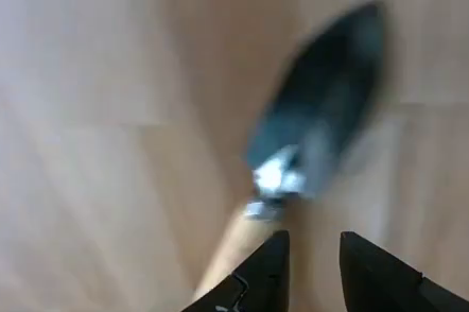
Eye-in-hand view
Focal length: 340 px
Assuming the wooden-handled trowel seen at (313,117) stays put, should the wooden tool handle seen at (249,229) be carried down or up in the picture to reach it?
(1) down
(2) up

(2)

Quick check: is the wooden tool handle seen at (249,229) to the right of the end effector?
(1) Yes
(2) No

(2)

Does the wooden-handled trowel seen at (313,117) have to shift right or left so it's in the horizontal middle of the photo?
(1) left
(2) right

(1)

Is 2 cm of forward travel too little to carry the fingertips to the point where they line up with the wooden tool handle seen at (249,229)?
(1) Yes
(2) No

(1)

